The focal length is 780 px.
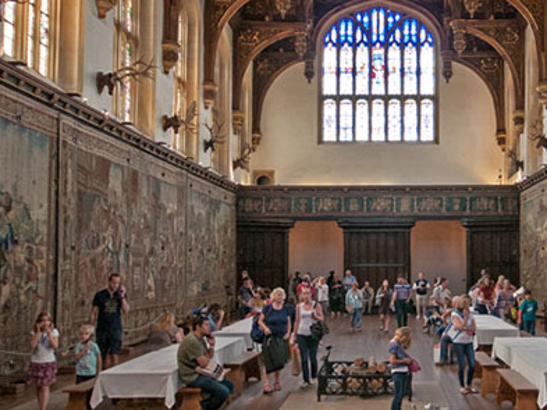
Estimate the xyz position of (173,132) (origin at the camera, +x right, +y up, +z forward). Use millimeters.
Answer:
(-2641, 1978, 21785)

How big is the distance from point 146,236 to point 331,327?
758cm

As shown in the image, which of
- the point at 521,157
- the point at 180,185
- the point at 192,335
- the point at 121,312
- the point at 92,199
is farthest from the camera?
the point at 521,157

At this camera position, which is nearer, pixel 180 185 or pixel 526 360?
pixel 526 360

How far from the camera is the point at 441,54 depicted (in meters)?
30.2

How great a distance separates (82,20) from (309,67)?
1647 centimetres

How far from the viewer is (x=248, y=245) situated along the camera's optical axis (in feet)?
98.6

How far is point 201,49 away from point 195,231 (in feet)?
19.3

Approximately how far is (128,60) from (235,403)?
401 inches

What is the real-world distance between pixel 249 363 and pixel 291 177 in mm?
19343

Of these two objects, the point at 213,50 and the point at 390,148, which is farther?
the point at 390,148

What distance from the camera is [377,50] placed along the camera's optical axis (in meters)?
31.9

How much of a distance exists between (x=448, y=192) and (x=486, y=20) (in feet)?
21.6

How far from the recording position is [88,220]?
15.3m

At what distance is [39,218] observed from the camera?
43.8ft

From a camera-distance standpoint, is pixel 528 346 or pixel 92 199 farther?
pixel 92 199

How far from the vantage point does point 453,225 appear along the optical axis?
33.2m

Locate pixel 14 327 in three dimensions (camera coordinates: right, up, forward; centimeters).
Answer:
(-388, -187, 1249)

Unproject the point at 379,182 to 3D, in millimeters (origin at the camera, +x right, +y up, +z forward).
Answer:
(4404, 911, 31493)

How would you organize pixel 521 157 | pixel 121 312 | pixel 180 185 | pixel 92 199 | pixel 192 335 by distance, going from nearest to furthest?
pixel 192 335 < pixel 121 312 < pixel 92 199 < pixel 180 185 < pixel 521 157

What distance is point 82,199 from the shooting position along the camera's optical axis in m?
15.1

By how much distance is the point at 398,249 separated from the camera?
3021cm

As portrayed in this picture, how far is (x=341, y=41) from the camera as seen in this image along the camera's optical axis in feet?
105
